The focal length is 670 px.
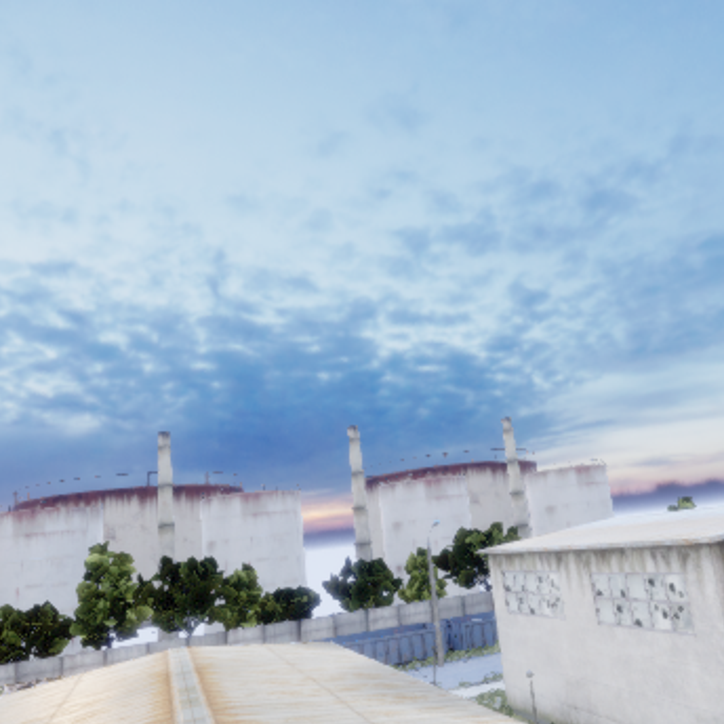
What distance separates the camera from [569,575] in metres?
28.5

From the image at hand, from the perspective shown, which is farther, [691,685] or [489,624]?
[489,624]

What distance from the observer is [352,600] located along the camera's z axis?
60.8 meters

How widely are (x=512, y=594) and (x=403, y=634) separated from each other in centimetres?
1817

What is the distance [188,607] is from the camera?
180 ft

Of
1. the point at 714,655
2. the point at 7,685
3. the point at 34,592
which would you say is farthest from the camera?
the point at 34,592

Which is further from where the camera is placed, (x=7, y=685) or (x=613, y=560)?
(x=7, y=685)

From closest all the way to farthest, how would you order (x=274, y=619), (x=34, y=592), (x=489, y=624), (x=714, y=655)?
(x=714, y=655) < (x=489, y=624) < (x=274, y=619) < (x=34, y=592)

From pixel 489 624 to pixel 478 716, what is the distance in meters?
41.1

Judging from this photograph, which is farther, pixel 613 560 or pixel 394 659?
pixel 394 659

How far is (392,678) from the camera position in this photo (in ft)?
66.1

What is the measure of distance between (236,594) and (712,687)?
44.3 metres

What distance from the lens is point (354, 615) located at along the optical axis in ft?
188

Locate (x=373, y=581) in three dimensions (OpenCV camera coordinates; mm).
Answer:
(1424, 20868, 62348)

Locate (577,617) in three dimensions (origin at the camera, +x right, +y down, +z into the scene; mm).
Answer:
(9380, 11154, 27915)

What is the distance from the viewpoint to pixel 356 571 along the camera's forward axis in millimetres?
61268

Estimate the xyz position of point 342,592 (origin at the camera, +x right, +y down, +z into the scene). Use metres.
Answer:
(-1.47, 21.44, 61.41)

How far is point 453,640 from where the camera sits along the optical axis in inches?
2101

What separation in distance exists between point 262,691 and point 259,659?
6.83 m

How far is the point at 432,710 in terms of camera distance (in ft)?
51.0

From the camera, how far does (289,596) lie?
5996 centimetres

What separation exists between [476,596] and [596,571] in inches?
1421

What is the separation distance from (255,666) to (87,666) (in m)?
34.8
